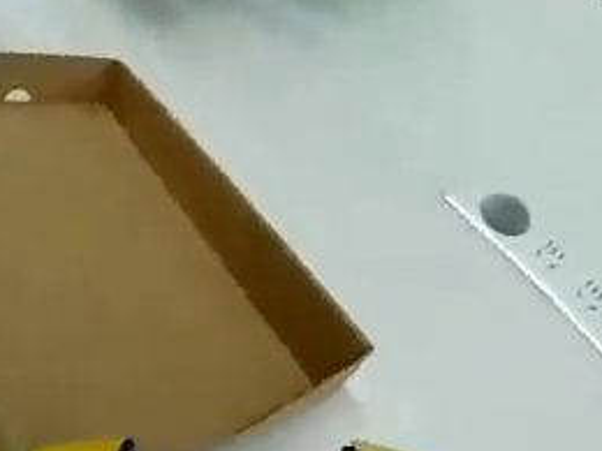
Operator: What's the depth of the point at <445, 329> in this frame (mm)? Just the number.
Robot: 283
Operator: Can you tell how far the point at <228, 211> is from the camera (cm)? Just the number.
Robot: 28.3
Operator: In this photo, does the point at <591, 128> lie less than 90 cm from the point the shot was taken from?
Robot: yes
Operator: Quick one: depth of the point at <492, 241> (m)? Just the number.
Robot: 0.327
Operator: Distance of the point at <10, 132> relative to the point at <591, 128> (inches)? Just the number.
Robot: 19.9
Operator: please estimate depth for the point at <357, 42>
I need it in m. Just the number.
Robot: 0.481
